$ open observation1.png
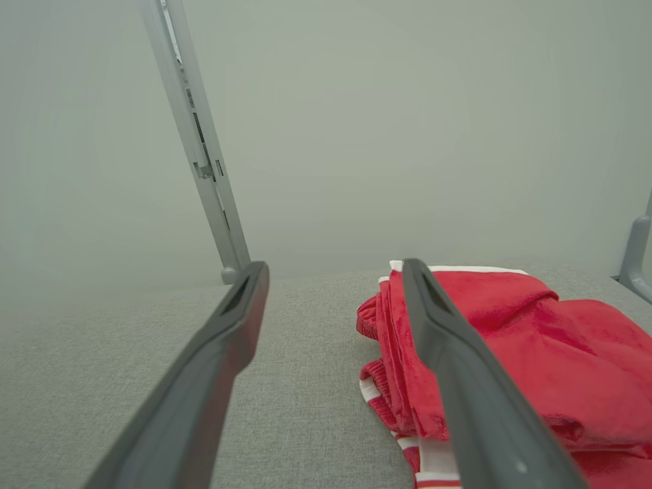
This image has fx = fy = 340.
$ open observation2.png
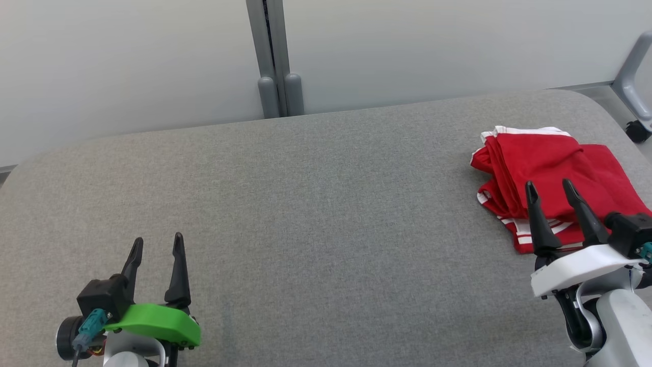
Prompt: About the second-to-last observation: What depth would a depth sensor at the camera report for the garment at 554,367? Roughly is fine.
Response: 218 millimetres

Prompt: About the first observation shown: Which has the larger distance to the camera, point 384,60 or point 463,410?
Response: point 384,60

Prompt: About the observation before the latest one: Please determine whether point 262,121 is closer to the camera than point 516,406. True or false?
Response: false

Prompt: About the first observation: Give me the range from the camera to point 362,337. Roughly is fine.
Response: 341 millimetres

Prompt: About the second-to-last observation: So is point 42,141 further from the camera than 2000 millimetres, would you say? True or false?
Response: false

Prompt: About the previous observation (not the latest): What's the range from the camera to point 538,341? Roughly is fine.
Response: 241 millimetres

